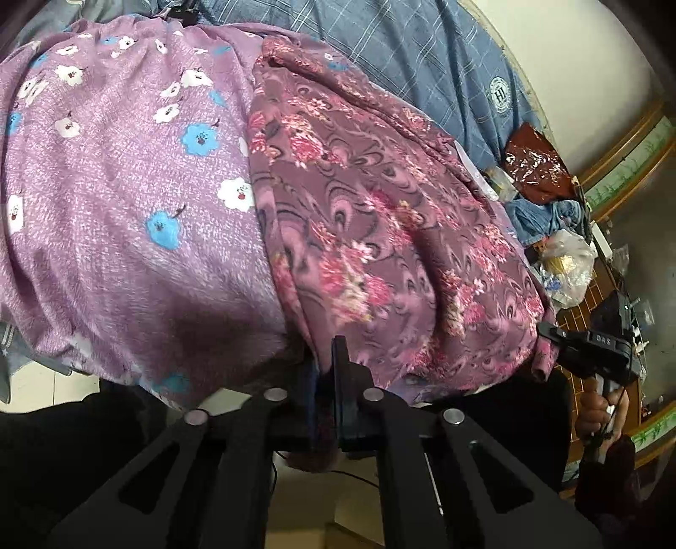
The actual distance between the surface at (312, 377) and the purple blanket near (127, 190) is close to 12.8 centimetres.
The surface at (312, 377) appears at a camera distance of 10.1 centimetres.
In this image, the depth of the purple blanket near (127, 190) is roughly 9.9 centimetres.
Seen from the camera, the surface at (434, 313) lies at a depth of 21.2 centimetres.
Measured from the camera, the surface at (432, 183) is 26.9 centimetres away.
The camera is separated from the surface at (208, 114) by 12.8 centimetres.
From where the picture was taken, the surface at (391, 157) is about 21.2 centimetres away.
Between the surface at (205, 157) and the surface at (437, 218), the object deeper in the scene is the surface at (437, 218).
